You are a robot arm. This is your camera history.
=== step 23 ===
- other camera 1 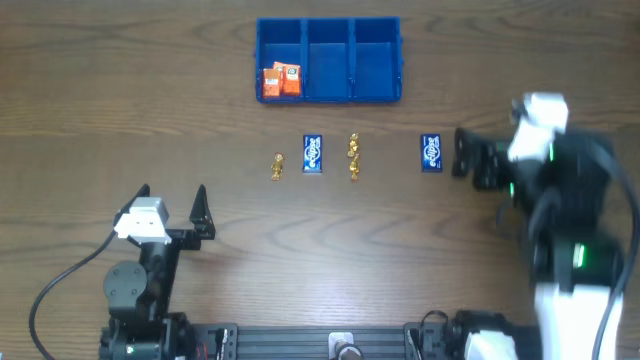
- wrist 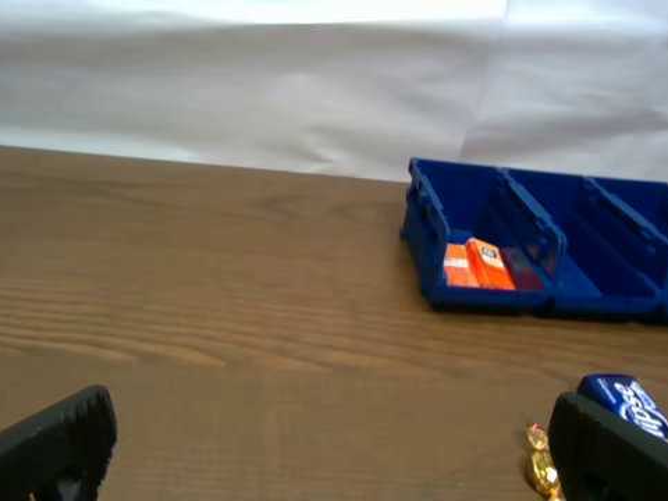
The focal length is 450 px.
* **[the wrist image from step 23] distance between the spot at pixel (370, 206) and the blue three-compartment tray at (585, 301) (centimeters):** 26
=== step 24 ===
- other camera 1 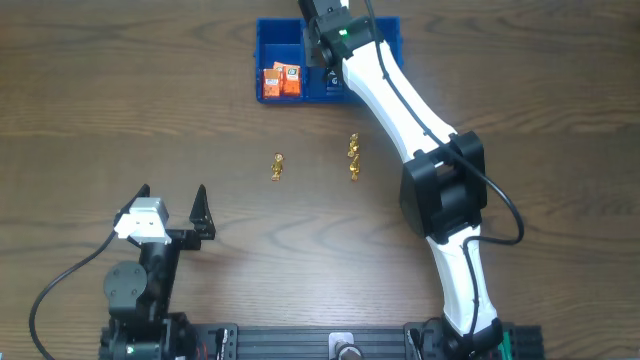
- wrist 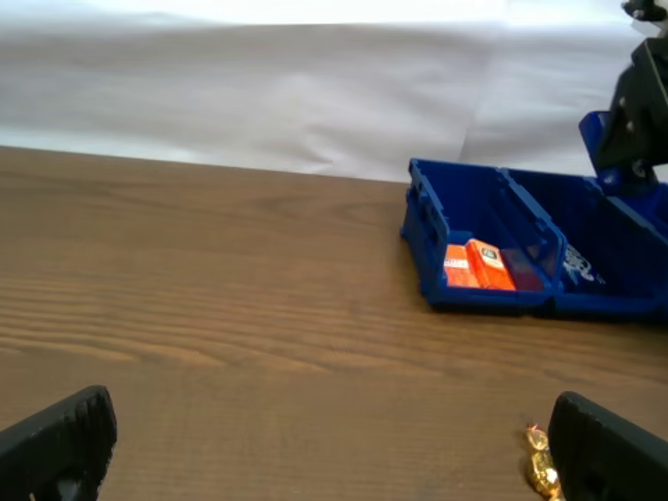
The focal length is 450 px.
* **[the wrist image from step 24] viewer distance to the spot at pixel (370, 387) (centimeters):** 32
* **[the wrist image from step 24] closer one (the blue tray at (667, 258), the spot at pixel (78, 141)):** blue tray at (667, 258)
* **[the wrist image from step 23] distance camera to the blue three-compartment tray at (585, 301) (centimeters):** 39
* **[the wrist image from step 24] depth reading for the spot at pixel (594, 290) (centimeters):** 43
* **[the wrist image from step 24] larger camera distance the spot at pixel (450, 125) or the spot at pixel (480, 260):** spot at pixel (450, 125)
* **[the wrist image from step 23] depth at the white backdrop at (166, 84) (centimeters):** 53
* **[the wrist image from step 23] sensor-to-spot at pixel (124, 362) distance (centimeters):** 31
